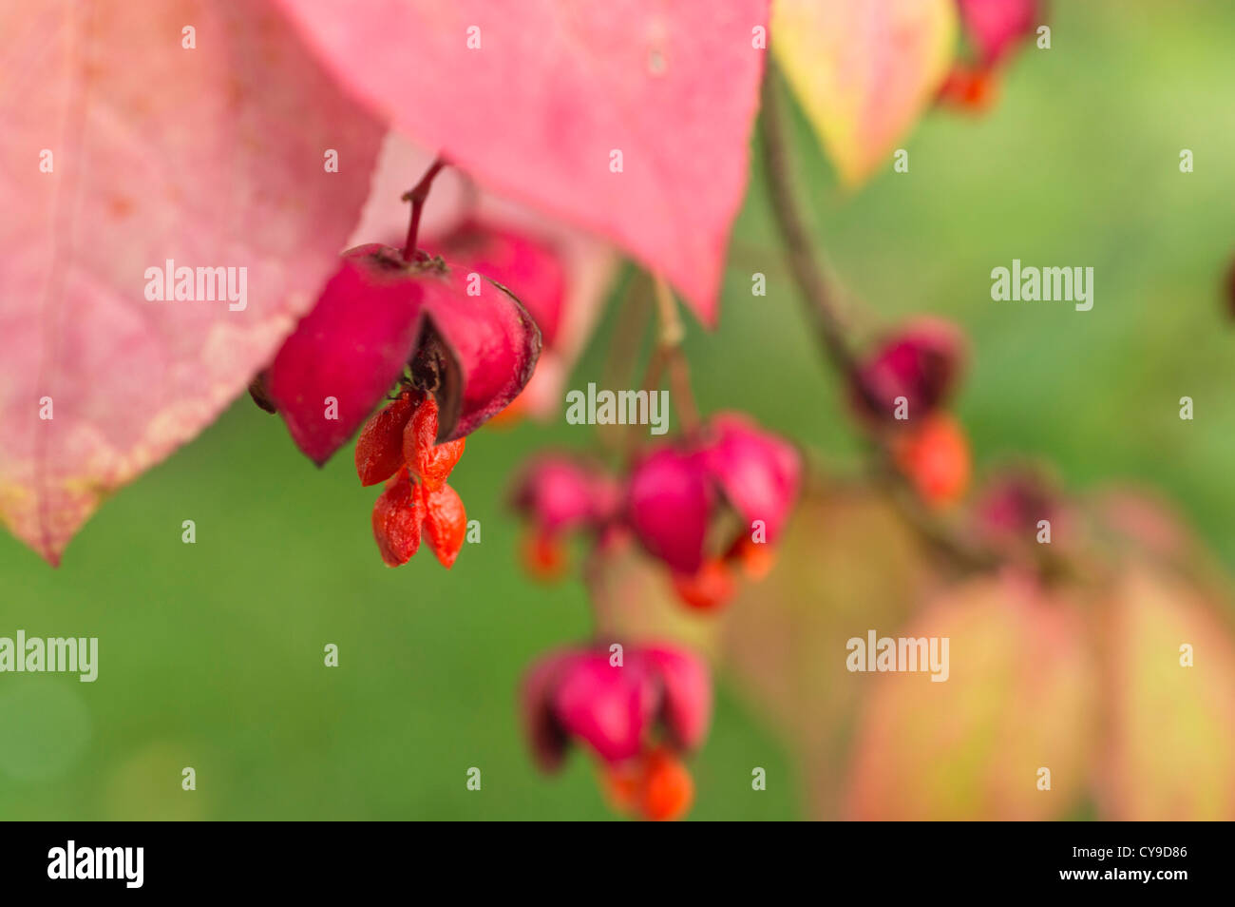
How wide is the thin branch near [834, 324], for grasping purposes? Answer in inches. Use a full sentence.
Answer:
The thin branch near [834, 324] is approximately 0.1 in in width.
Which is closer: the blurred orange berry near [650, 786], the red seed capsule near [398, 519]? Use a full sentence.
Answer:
Between the blurred orange berry near [650, 786] and the red seed capsule near [398, 519], the one more in the foreground is the red seed capsule.
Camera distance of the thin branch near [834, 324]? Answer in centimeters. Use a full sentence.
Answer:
Along the camera's viewing axis, the thin branch near [834, 324] is 18.0 cm out.
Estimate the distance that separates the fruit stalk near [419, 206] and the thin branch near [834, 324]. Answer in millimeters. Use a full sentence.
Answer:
The distance of the fruit stalk near [419, 206] from the thin branch near [834, 324] is about 70 mm.
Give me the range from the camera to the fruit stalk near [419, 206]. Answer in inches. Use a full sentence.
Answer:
In camera coordinates, the fruit stalk near [419, 206] has a depth of 4.6 in.
